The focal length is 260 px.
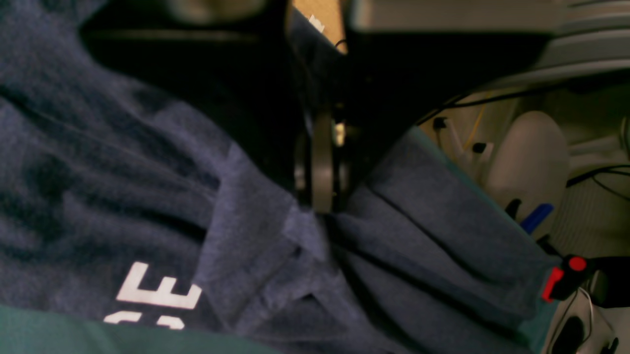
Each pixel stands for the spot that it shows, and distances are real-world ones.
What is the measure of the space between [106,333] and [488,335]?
1.197 feet

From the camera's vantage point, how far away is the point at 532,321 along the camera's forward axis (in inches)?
15.74

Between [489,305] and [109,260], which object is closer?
[109,260]

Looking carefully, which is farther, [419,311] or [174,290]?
[419,311]

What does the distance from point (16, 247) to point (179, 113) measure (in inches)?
3.60

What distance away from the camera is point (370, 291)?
0.220m

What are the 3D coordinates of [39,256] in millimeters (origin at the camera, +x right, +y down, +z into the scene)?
(-125, 36, 117)

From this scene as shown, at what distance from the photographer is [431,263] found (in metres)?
0.236

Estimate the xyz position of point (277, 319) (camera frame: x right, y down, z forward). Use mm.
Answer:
(-24, 96, 176)

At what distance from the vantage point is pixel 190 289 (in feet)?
0.469

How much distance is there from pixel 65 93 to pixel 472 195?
319 millimetres

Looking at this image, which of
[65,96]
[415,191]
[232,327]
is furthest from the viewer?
[415,191]

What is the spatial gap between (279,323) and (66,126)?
162 millimetres

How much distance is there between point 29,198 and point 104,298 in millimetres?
57

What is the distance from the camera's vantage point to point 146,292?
0.135m

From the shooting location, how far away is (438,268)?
24.0cm

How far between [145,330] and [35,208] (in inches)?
3.33

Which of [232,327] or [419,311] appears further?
[419,311]

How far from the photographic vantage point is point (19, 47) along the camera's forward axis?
0.107 m

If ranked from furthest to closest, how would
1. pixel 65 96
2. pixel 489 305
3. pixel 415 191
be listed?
1. pixel 489 305
2. pixel 415 191
3. pixel 65 96

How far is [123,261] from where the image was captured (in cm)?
13.2

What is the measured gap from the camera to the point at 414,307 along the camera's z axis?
24.4 centimetres

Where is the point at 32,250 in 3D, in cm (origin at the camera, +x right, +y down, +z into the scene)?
(-12.6, 3.3, 11.5)
